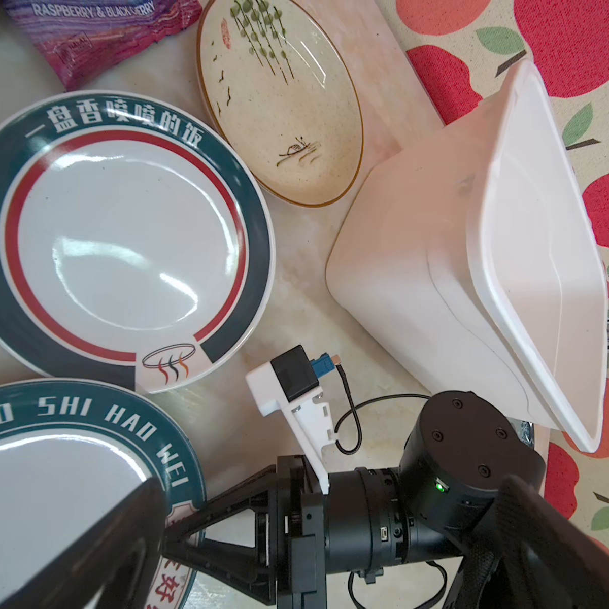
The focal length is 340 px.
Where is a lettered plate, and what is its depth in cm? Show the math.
Position in the image: (111, 225)
Opposite edges: (87, 377), (140, 96)
Apparent span = √((140 - 87)² + (377 - 96)²) = 286 px
Real span ≈ 17.1 cm
Depth = focal length · real span / apparent span = 340 · 17.1 / 286 = 20.3 cm
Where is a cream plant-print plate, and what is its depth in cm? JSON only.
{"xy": [276, 85], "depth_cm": 32.2}
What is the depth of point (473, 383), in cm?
35.6
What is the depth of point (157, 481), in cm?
9.2
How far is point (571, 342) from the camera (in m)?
0.437
